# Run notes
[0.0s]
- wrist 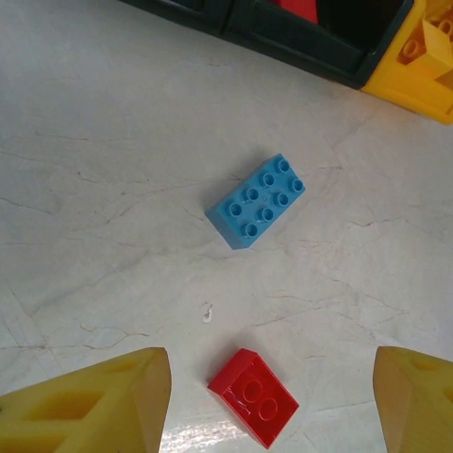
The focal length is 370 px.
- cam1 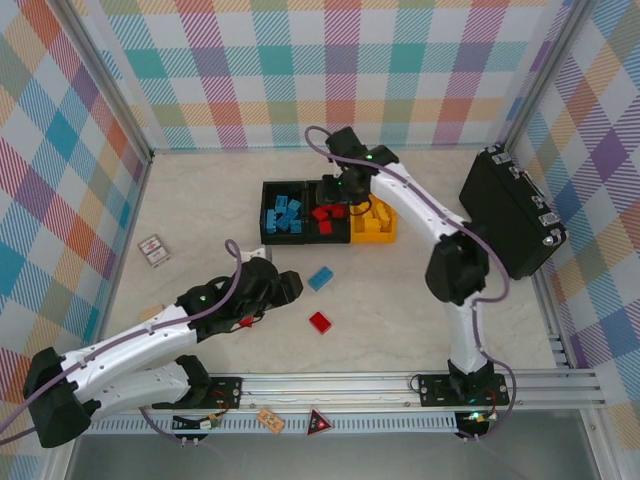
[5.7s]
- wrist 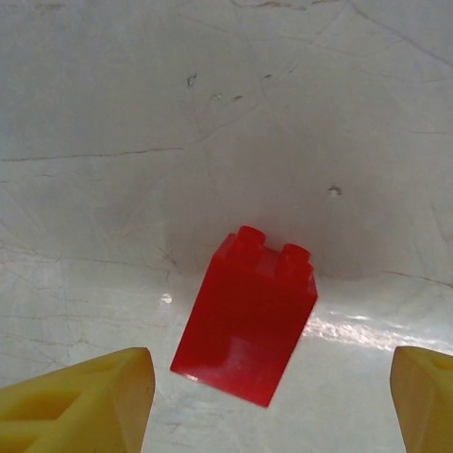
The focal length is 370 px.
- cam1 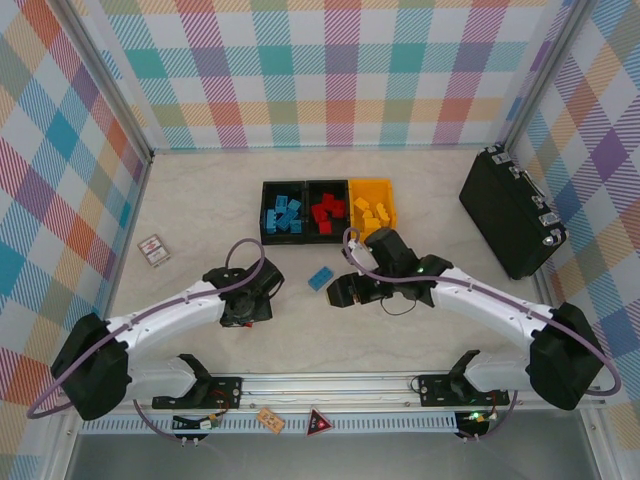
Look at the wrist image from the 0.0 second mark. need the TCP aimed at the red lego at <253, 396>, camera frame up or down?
down

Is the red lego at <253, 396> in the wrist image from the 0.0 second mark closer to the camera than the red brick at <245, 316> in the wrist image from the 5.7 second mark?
no

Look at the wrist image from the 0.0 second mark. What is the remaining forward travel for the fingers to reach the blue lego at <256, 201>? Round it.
15 centimetres

